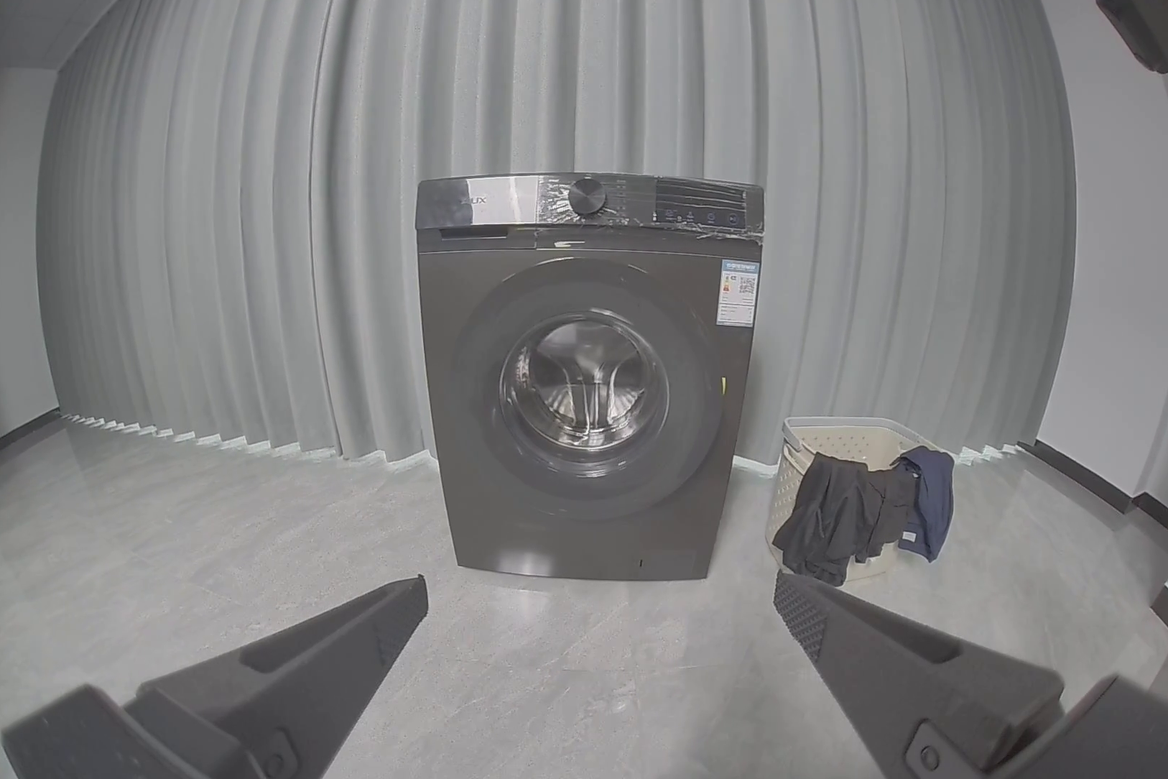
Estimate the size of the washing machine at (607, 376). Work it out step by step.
True size ~ 58.8 cm
Edges: (427, 370), (745, 381)
Apparent size = sqrt((745 - 427)**2 + (381 - 370)**2) = 318 px
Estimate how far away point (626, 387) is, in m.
0.671
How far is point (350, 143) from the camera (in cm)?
96.0
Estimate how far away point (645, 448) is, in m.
0.681
